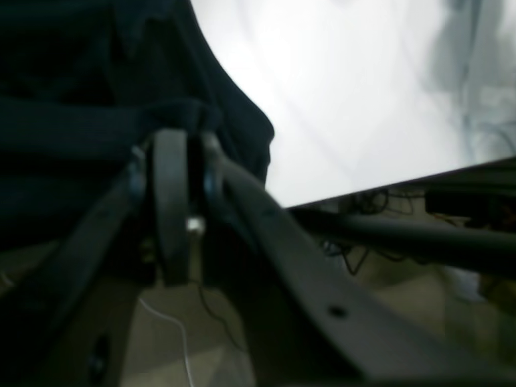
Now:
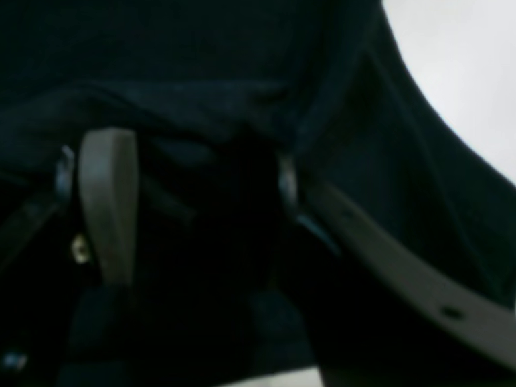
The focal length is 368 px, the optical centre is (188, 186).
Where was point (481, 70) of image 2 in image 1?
[227, 9]
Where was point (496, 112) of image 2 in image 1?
[237, 36]
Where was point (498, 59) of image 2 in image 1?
[237, 2]
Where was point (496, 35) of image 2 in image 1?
out of view
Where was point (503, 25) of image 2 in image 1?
out of view
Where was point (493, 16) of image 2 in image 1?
out of view
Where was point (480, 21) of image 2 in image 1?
out of view
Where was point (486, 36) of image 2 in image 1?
out of view
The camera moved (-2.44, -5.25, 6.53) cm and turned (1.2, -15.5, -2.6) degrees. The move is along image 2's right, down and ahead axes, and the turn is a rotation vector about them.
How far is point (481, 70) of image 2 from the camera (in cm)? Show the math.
In image 1: (227, 9)
Lens distortion: small
With the camera's turn undone = (227, 9) rotated by (-1.2, 15.5, 2.6) degrees = (341, 11)
Disparity in x = 341 - 481 = -140 px
Pixels from centre = 341 - 188 = 153 px
Depth = (focal length * move right - pixels from centre * move ahead) / disparity = (368 * (-2.44) - 153 * 6.53) / (-140) = (-897.92 - 999.09) / (-140) = -1897.01 / (-140) = 13.6 cm
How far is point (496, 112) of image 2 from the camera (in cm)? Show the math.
In image 1: (237, 36)
Lens distortion: small
With the camera's turn undone = (237, 36) rotated by (-1.2, 15.5, 2.6) degrees = (351, 38)
Disparity in x = 351 - 496 = -145 px
Pixels from centre = 351 - 188 = 163 px
Depth = (focal length * move right - pixels from centre * move ahead) / disparity = (368 * (-2.44) - 163 * 6.53) / (-145) = (-897.92 - 1064.39) / (-145) = -1962.31 / (-145) = 13.5 cm
